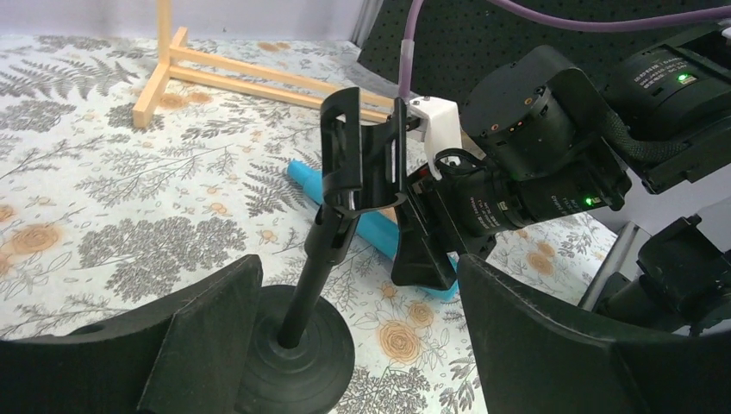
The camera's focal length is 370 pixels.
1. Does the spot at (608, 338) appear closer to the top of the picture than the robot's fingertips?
no
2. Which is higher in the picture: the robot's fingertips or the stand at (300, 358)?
the robot's fingertips
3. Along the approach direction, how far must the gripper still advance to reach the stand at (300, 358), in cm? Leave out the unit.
1
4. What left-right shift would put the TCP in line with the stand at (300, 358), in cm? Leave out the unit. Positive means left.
5
